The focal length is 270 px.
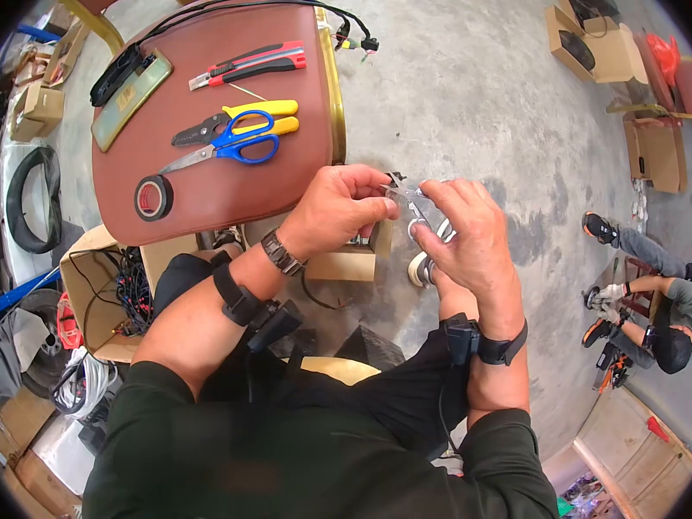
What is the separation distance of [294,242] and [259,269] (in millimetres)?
43

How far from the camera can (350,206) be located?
0.819 ft

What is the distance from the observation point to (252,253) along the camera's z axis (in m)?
0.256

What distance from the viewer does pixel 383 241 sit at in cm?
78.8

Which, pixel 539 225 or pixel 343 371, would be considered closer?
pixel 343 371

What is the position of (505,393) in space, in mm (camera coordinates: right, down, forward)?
(207, 172, 265)

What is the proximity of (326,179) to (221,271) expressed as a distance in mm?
144

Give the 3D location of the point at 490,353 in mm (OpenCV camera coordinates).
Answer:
(174, 112, 271)

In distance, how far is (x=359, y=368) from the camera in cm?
59.8

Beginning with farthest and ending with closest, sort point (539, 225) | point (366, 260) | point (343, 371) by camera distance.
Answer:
point (539, 225) → point (366, 260) → point (343, 371)

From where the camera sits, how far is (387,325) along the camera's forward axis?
2.785ft

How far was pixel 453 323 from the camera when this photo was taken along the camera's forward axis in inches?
11.60

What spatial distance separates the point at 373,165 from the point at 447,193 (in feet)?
1.737

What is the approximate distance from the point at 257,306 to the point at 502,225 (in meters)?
0.268

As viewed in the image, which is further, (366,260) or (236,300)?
(366,260)

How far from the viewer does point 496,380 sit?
0.886 ft

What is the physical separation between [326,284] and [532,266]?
30.66 inches

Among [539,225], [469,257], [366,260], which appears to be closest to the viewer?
[469,257]

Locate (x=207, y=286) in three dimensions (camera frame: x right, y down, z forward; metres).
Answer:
(-0.144, 0.027, 0.250)

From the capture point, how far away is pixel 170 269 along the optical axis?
1.076 feet

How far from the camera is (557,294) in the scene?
0.877 meters

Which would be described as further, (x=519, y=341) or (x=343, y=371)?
(x=343, y=371)

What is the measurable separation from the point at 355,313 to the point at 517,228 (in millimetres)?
647
